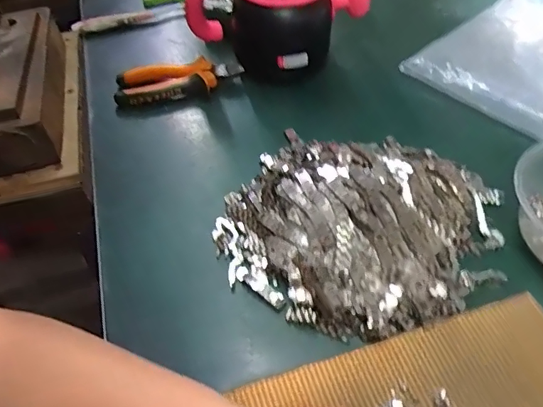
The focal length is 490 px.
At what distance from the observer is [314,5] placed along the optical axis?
55.2cm

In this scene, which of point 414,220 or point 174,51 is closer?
point 414,220

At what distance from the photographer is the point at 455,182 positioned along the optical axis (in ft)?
1.442

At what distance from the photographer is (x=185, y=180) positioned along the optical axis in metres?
0.508

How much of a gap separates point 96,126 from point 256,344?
12.54 inches

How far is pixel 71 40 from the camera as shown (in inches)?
26.81

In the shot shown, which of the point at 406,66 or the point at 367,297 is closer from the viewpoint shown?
the point at 367,297

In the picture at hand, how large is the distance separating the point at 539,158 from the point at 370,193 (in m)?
0.165

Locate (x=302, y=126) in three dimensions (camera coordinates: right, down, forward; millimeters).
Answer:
(37, -91, 583)

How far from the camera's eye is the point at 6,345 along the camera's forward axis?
1.021 feet

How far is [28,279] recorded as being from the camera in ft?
1.961

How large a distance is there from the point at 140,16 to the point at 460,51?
43.2cm

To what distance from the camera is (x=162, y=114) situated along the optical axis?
1.890ft

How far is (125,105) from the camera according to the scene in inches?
22.48

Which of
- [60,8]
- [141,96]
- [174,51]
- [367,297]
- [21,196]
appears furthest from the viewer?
[60,8]

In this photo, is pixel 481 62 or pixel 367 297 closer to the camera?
pixel 367 297

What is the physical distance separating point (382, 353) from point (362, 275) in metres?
0.060

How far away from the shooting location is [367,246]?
15.22 inches

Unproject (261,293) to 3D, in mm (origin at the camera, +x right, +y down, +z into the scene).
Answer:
(-9, 75, 409)

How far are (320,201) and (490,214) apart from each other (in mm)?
174

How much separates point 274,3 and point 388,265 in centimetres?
31.9

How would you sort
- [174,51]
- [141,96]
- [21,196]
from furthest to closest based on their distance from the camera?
[174,51] → [141,96] → [21,196]

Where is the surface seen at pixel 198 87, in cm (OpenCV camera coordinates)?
(-8.6, -13.6, 58.2)
